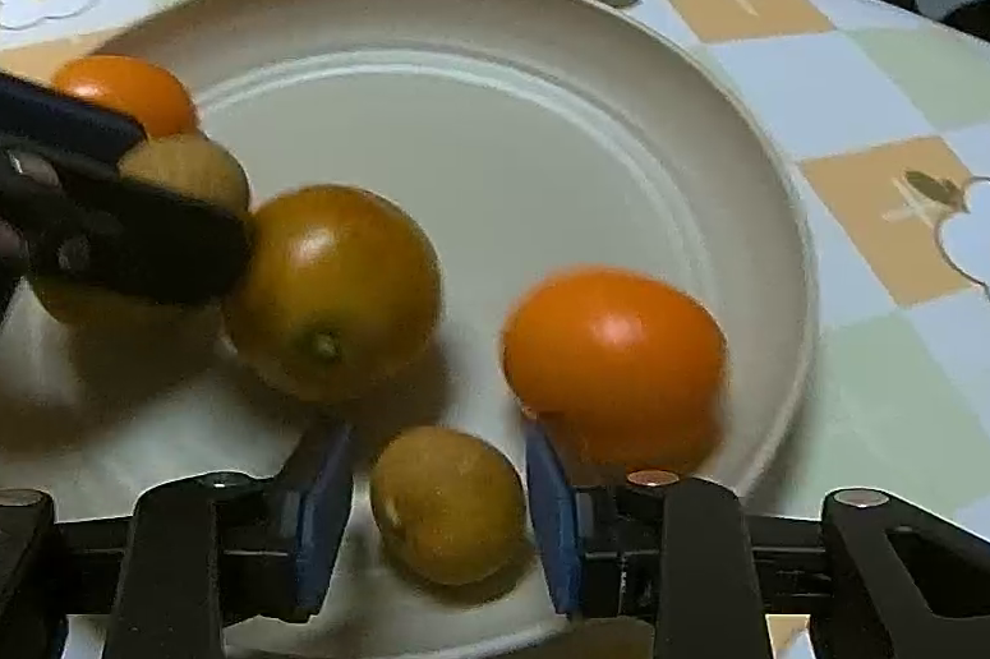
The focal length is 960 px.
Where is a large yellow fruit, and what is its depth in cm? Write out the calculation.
Pixel: (330, 309)
Edge pixels: (301, 399), (370, 193)
Span in pixels = sqrt((370 - 301)^2 + (399 - 193)^2) = 217 px
Actual span ≈ 3.9 cm
Depth = focal length * actual span / span in pixels = 960 * 3.9 / 217 = 17.3 cm
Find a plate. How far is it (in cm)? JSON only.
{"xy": [515, 113], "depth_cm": 25.4}
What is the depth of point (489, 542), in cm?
15.8
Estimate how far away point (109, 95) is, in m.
0.217
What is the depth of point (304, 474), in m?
0.113
